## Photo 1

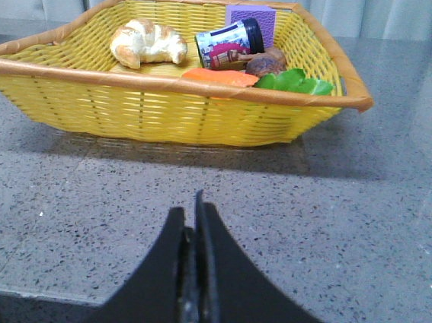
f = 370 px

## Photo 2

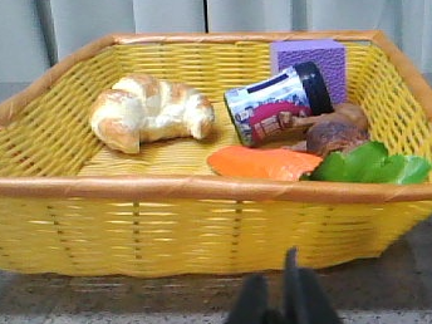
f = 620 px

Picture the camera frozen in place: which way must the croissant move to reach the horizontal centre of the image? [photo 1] Right
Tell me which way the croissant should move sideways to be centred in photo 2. Right
